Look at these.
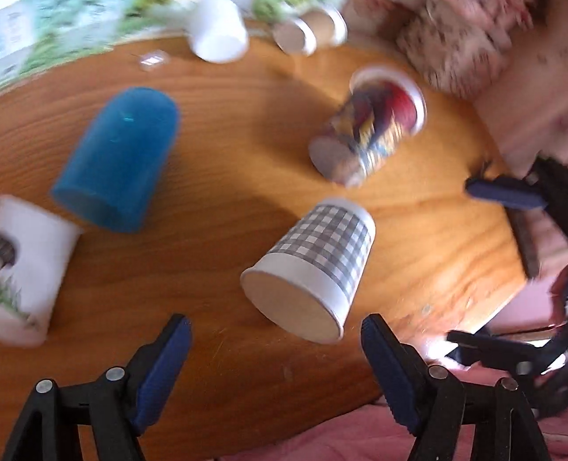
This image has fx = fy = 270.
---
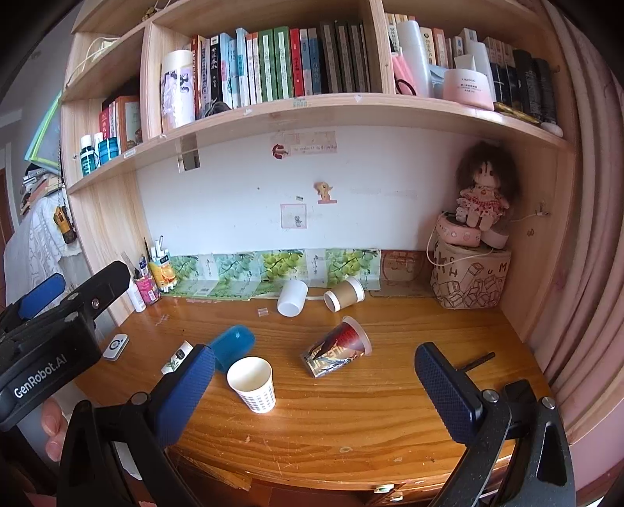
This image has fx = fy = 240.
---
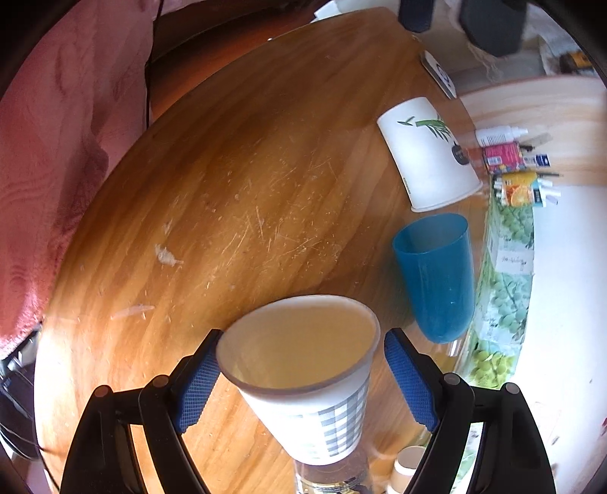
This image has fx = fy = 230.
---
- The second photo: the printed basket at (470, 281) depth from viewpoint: 50.4 centimeters
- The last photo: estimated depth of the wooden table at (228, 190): 11.5 centimeters
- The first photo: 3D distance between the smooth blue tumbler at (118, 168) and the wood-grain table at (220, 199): 8.8 centimeters
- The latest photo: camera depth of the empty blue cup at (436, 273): 14.7 centimeters
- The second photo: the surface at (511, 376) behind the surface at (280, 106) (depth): 8.2 centimeters
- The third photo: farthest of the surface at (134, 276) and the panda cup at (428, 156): the panda cup at (428, 156)
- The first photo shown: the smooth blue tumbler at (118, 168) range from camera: 14.0 centimeters
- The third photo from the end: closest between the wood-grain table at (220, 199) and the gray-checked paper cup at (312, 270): the gray-checked paper cup
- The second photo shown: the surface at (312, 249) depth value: 68.1 centimeters
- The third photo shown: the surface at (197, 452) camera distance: 10.7 centimeters
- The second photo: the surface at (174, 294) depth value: 71.6 centimeters
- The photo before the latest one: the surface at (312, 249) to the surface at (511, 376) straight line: 60.3 centimeters
